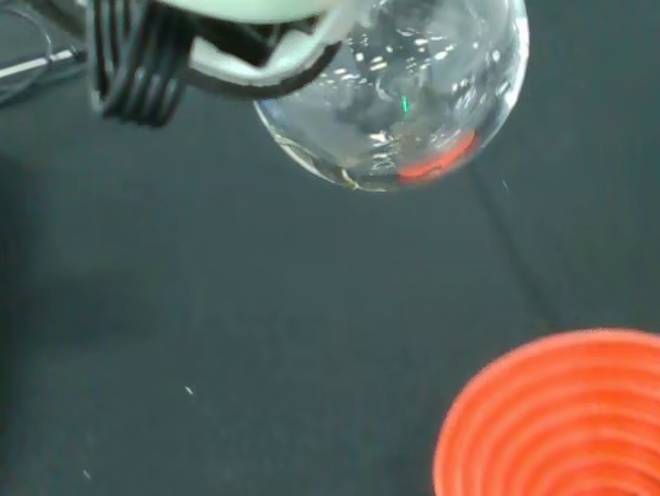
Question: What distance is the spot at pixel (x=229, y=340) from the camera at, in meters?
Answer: About 0.360 m

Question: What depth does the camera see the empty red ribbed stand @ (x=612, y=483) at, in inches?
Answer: About 10.1 in

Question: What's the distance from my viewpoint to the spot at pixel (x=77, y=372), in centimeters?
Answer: About 36.0 cm

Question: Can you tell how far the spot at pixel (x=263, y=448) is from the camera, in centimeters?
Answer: About 32.1 cm

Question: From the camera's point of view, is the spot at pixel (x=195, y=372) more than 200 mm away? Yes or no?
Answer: Yes

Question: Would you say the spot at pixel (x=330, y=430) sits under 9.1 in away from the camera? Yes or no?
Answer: No

